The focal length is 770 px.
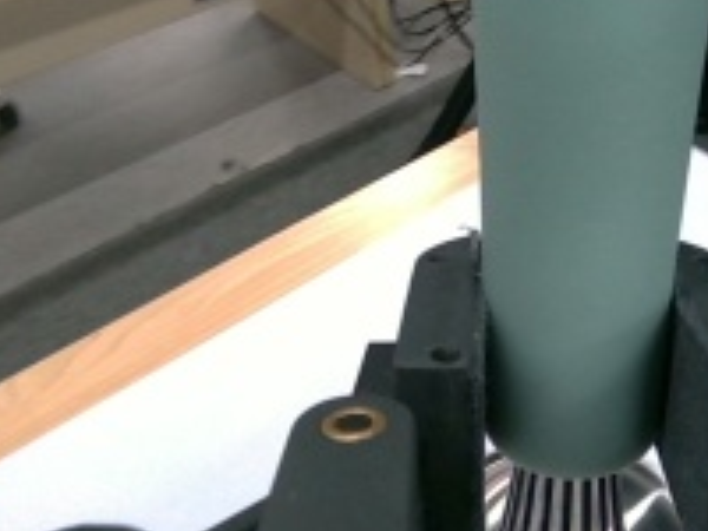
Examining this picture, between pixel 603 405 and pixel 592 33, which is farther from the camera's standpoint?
pixel 603 405

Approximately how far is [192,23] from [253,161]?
0.683 metres

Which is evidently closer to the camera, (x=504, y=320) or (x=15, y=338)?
(x=504, y=320)

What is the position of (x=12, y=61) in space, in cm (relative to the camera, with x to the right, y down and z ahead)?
(-55.2, -33.6, 136.2)

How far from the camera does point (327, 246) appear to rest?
56.7 centimetres

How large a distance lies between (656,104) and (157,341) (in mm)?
485

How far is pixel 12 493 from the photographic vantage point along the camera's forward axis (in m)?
0.441

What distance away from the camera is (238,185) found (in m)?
1.607

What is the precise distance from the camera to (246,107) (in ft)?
5.944

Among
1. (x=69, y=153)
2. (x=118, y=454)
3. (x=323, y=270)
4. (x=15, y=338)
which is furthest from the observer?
(x=69, y=153)

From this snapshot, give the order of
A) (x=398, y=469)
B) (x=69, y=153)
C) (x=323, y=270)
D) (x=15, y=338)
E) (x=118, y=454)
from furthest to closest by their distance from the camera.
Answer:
(x=69, y=153)
(x=15, y=338)
(x=323, y=270)
(x=118, y=454)
(x=398, y=469)

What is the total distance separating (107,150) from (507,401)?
1770mm

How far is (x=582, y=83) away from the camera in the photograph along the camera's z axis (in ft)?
0.224

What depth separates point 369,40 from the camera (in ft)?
5.599

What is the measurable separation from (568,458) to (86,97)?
2.000m

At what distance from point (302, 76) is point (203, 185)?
42.8 cm

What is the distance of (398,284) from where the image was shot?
0.507m

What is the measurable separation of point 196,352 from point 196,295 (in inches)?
2.63

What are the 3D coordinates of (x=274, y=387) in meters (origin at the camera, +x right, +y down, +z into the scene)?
(-0.044, 0.071, 0.464)

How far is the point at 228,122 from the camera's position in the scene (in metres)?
1.772

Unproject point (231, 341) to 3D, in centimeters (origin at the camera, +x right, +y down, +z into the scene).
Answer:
(-7.3, 4.7, 49.5)

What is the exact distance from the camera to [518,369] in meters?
0.088
